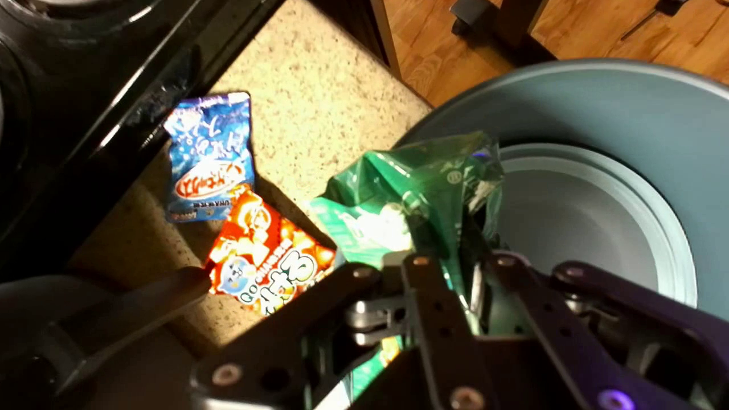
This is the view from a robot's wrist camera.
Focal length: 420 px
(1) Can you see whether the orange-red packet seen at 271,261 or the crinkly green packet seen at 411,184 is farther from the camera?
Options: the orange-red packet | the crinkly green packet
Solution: the orange-red packet
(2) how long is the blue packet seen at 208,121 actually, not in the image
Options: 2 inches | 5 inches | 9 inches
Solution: 5 inches
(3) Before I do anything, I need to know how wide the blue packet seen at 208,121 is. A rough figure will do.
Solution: 3 inches.
